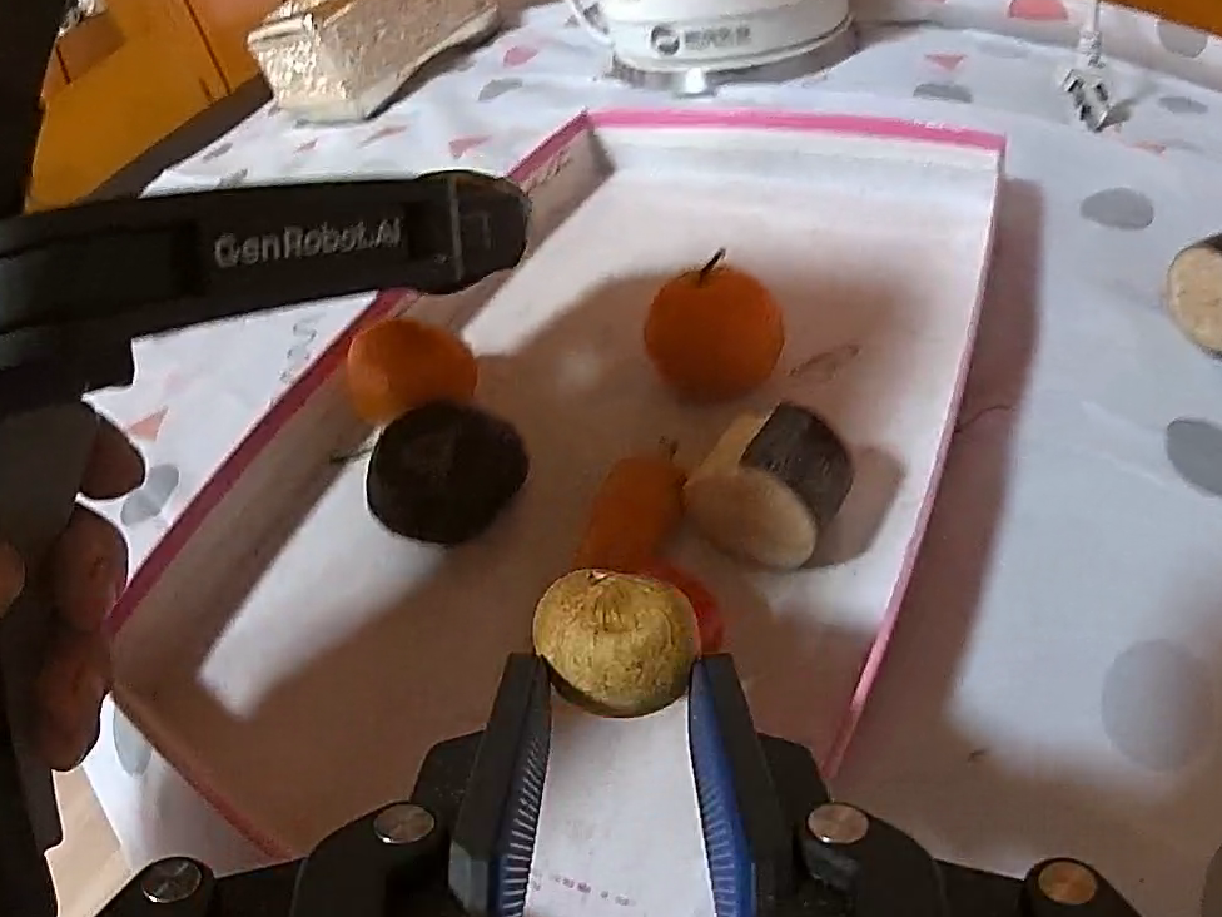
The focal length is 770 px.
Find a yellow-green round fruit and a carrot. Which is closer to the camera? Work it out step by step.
Yellow-green round fruit: pixel (619, 643), depth ≈ 11.6 cm
Carrot: pixel (635, 511), depth ≈ 18.2 cm
Compare the depths: 11.6 < 18.2
Answer: yellow-green round fruit
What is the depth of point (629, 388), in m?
0.236
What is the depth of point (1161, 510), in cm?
16.5
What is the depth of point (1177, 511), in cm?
16.4
